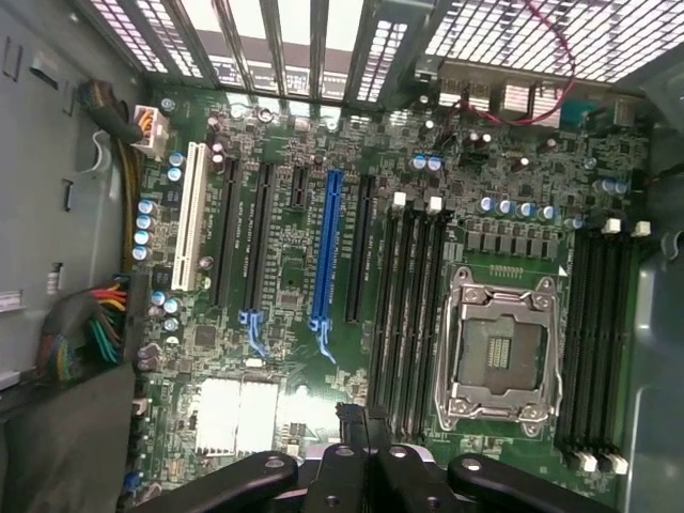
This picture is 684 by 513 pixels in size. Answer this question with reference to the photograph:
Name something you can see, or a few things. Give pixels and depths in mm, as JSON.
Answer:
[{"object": "CPU socket", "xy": [501, 346], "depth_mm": 265}, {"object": "ram", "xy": [403, 331], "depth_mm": 261}]

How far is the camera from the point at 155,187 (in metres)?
0.251

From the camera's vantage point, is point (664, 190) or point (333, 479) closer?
point (333, 479)

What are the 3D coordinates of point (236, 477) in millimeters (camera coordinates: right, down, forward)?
(-21, 44, 85)

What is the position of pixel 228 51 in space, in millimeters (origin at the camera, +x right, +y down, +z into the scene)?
(-58, -107, 213)

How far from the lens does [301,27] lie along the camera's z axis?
0.604 feet

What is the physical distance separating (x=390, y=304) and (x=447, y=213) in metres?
0.065

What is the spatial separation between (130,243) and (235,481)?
0.206 m

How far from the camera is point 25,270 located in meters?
0.170

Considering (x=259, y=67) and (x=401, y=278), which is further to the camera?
(x=401, y=278)

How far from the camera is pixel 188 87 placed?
0.256 metres

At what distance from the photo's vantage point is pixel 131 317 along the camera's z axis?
0.230 m

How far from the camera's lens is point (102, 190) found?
224mm

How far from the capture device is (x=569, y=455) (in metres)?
0.258

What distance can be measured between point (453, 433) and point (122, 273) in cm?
22.6

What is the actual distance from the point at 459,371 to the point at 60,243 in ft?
0.751

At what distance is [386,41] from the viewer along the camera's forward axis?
0.603ft

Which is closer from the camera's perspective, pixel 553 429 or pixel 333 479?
pixel 333 479
